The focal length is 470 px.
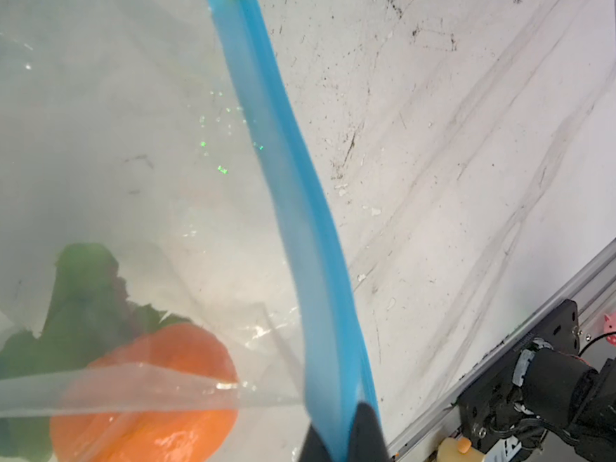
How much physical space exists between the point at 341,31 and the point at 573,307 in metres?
0.42

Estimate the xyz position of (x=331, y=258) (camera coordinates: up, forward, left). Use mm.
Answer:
(-4, 90, -5)

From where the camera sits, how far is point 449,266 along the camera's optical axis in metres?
0.41

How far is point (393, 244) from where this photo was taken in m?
0.37

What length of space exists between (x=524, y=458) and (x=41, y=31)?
56.5cm

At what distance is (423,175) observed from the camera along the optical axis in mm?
375

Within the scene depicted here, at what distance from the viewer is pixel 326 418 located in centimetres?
8.8

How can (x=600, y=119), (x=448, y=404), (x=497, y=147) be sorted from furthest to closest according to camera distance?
1. (x=600, y=119)
2. (x=448, y=404)
3. (x=497, y=147)

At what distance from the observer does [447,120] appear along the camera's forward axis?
379 millimetres

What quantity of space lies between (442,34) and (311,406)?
1.108ft

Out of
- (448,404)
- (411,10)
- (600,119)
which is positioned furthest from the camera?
(600,119)

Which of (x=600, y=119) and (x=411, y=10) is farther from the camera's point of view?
(x=600, y=119)

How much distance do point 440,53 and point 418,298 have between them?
18.8 cm

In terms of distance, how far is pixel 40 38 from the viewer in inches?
8.80

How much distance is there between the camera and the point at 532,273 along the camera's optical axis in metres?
0.49

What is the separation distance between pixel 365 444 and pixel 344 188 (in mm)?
256

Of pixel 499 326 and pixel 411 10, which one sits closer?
pixel 411 10

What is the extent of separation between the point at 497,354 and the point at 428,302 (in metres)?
0.13

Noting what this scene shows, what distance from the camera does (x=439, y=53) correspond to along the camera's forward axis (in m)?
0.36

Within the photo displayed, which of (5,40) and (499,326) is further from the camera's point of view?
(499,326)

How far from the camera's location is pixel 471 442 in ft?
1.51

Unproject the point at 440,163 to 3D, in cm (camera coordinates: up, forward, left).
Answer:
(5.3, 38.3, -11.1)

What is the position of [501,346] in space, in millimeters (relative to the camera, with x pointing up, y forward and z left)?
(-107, 483, -198)
